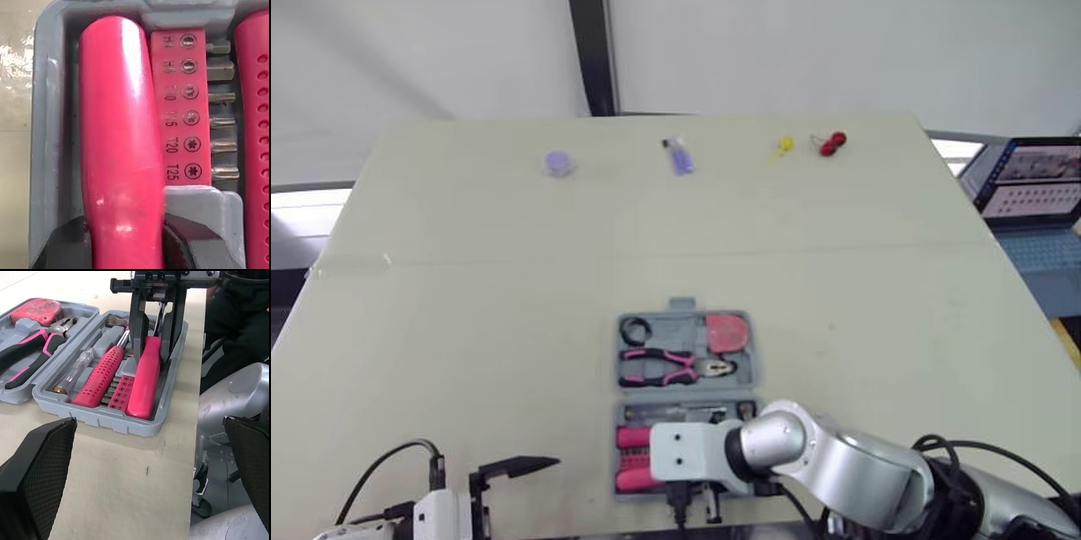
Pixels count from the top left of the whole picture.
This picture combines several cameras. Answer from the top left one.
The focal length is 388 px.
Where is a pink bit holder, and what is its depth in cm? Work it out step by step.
Position in the image: (192, 103)
Edge pixels: (177, 30), (185, 185)
Apparent size = sqrt((185 - 177)**2 + (185 - 30)**2) = 155 px
Physical size ~ 4.8 cm
Distance = focal length * physical size / apparent size = 388 * 4.8 / 155 = 12.0 cm
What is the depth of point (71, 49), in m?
0.122
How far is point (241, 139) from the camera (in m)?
0.118
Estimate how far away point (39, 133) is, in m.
0.113
